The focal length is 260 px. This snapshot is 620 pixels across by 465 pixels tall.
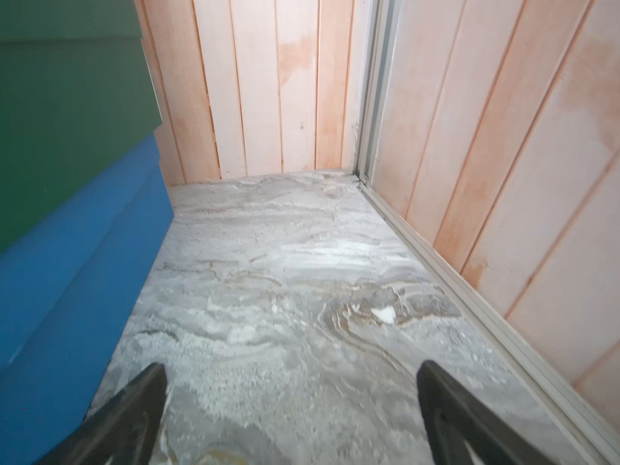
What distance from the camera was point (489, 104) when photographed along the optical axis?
11.64 inches

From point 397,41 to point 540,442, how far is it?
0.47 m

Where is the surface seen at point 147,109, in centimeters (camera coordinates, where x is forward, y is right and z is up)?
(26.6, -17.4, 12.3)

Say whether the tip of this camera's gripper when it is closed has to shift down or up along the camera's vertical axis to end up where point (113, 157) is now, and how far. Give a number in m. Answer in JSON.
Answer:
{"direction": "up", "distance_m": 0.109}

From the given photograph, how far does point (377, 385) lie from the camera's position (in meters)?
0.20

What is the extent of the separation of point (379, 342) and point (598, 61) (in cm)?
26.2

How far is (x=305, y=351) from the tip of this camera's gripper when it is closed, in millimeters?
126

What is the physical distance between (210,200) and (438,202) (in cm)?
34.1

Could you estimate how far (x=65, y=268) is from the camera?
160 mm

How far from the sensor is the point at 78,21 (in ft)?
0.55

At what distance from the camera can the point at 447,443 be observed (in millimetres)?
87

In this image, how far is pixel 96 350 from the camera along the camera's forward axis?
0.19 m

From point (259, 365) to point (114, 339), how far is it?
0.12 m

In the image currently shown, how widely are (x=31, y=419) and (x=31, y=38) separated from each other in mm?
196

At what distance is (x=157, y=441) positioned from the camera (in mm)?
78

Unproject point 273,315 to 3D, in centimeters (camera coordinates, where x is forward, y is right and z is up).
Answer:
(24.0, -3.5, -7.2)

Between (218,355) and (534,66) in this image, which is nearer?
(218,355)

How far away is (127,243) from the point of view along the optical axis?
237 mm

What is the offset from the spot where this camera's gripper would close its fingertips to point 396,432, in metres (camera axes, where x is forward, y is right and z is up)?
(0.078, 0.061, -0.071)

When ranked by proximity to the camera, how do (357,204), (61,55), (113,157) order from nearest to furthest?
1. (61,55)
2. (113,157)
3. (357,204)

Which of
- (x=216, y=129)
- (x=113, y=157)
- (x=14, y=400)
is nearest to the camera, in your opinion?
(x=14, y=400)

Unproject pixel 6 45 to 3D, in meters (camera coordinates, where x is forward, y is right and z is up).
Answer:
(0.121, -0.153, 0.088)

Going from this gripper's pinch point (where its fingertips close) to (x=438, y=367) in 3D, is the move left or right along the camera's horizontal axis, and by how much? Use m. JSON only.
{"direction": "right", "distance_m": 0.049}

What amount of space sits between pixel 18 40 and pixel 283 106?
0.37 meters

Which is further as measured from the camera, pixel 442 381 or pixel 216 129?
pixel 216 129

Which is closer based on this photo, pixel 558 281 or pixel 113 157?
pixel 113 157

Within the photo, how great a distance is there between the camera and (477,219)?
1.074 feet
